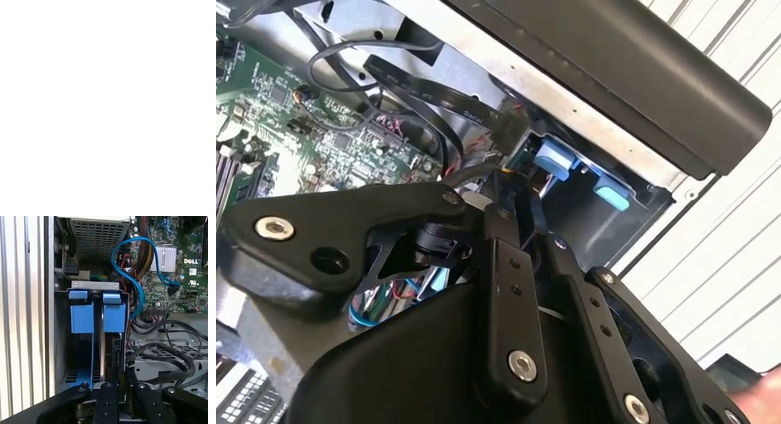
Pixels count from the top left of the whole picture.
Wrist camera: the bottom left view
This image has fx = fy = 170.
What is the distance between the camera and the point at column 194, row 227 in centimeters? Digits only.
=> 24.6
The point at column 143, row 246 and the disk at column 115, row 348: which one is nearer to the camera?
=> disk at column 115, row 348
From this vantage point, how far off is the point at column 100, row 320 in centimeters? Digits only.
=> 17.4
What depth would a depth sensor at the camera report for the point at column 127, row 322 in centimeters? Digits only.
=> 16.7
For the point at column 197, row 314 and the point at column 162, row 361, whose distance to the camera is larger?
=> point at column 197, row 314
